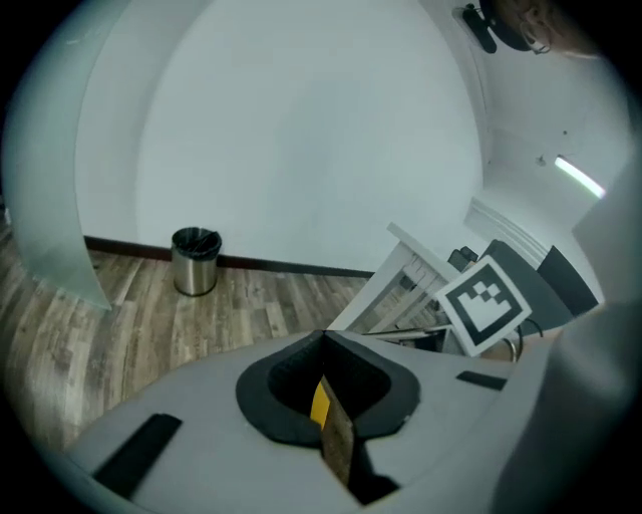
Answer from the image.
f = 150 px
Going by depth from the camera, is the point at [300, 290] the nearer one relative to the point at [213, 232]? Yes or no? no
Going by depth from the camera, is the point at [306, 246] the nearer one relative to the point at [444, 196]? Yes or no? yes
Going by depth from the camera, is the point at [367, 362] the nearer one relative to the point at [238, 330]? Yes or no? yes
